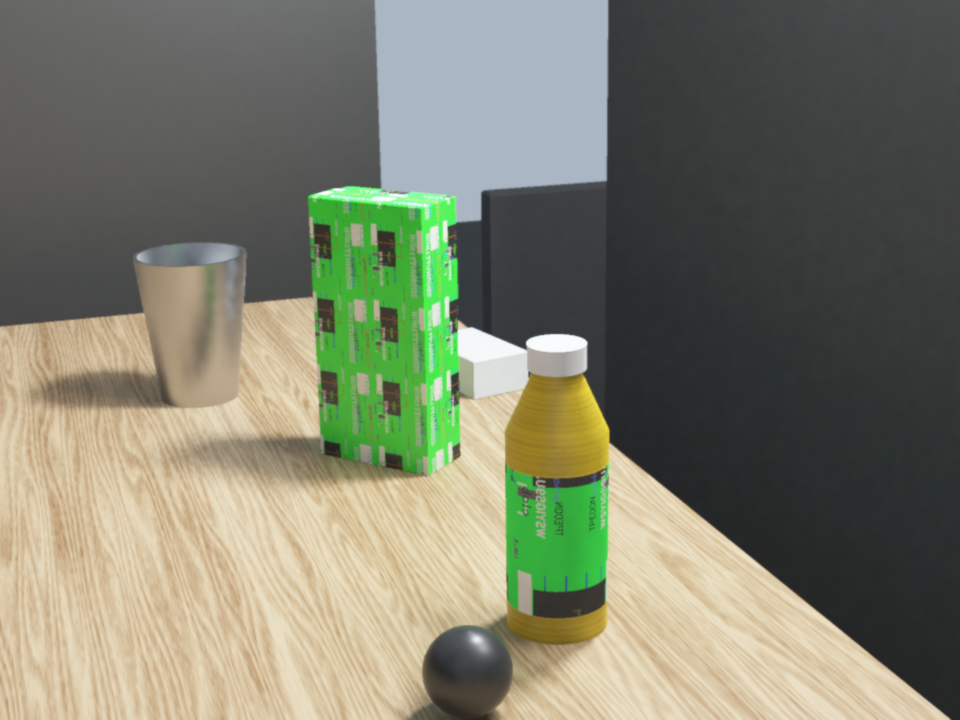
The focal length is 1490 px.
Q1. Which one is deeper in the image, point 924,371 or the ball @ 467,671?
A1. point 924,371

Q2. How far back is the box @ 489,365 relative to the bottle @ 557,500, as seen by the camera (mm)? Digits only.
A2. 408

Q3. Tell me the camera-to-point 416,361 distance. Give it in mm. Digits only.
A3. 980

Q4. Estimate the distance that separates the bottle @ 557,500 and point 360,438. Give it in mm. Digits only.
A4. 302

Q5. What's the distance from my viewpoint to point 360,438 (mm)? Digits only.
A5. 1021

